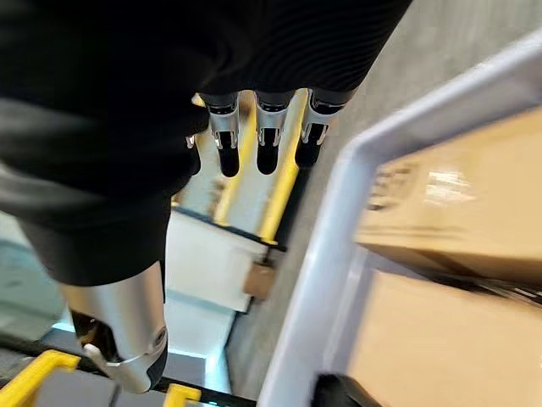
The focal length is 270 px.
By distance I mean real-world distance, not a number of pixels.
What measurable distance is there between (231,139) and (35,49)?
4.86 inches

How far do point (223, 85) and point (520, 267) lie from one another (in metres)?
0.182

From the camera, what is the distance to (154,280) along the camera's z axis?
76mm

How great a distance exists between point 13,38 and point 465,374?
0.719 feet

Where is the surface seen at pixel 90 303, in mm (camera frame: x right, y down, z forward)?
(-43, 22, 70)

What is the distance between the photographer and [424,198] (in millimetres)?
203

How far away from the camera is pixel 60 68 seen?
0.133ft

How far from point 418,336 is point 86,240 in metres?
0.202

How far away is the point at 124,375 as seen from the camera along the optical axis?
0.286ft

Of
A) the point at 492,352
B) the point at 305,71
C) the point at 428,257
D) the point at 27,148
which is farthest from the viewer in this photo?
the point at 428,257

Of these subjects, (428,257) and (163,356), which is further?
(428,257)

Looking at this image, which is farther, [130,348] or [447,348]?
[447,348]

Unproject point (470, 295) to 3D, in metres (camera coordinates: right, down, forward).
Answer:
(0.125, 0.046, 0.156)

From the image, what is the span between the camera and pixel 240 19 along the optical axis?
0.173ft

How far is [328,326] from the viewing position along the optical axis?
0.961ft

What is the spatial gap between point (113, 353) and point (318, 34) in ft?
0.345

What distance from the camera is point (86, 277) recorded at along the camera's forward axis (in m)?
0.065

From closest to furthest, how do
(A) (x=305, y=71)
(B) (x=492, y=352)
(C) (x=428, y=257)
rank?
1. (A) (x=305, y=71)
2. (B) (x=492, y=352)
3. (C) (x=428, y=257)

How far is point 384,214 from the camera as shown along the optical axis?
0.781ft

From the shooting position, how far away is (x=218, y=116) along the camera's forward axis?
141mm

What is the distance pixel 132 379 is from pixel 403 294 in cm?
18.6

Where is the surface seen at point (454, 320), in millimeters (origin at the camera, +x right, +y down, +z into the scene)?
(118, 62, 160)

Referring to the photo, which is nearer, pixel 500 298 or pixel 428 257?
pixel 500 298
